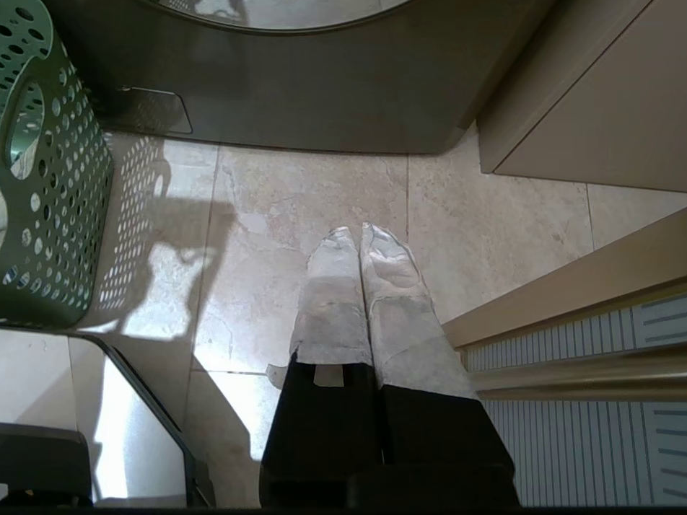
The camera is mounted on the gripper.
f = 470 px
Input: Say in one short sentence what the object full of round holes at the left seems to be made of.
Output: It seems to be made of plastic.
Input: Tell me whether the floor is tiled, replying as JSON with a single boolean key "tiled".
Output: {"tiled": true}
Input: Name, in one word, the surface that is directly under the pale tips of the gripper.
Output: floor
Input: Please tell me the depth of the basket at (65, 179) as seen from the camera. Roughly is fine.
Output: About 0.56 meters
